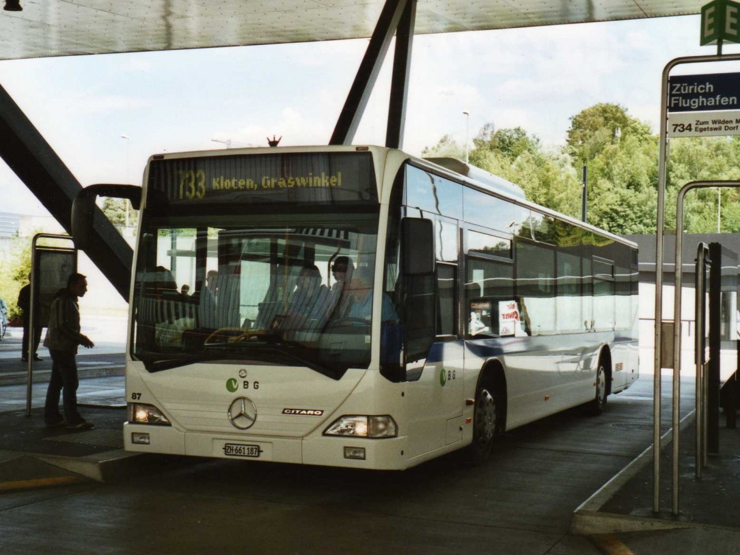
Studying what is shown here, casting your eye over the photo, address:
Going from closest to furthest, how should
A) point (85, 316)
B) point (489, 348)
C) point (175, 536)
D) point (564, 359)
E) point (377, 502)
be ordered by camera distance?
1. point (175, 536)
2. point (377, 502)
3. point (489, 348)
4. point (564, 359)
5. point (85, 316)

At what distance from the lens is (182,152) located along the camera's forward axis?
8609 mm

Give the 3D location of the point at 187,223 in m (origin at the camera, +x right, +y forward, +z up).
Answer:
(-1.50, 8.46, 0.45)

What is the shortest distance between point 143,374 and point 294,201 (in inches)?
74.1

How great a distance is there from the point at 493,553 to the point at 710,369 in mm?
4268

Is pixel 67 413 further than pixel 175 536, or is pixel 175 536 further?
pixel 67 413

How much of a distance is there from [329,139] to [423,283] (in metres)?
7.55

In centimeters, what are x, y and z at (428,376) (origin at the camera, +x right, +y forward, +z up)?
(48, 842, -81)

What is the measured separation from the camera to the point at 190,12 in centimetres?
1764

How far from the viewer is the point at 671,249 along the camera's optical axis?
4335 centimetres

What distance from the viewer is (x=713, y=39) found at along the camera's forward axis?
7441 millimetres

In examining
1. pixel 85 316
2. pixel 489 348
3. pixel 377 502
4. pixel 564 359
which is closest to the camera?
pixel 377 502

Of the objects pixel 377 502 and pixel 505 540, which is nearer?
pixel 505 540

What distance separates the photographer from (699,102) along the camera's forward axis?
294 inches

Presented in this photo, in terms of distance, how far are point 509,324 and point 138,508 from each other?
4.53 metres

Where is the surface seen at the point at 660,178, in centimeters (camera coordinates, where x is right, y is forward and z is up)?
(202, 714, 69)

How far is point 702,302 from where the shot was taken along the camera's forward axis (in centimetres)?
899

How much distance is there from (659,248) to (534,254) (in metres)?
4.57

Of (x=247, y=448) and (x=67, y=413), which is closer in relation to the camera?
(x=247, y=448)

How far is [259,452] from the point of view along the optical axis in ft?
26.1

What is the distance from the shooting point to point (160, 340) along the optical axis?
838cm

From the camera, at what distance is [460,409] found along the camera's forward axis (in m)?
9.23

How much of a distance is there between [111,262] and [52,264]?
228 cm
